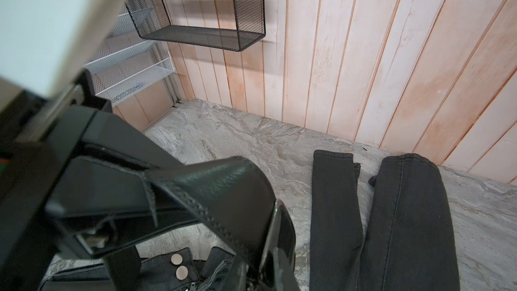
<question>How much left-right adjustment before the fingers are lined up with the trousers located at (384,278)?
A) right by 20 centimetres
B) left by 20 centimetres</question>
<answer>A</answer>
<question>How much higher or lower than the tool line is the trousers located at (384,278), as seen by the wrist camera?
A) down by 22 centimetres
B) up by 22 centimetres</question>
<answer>A</answer>
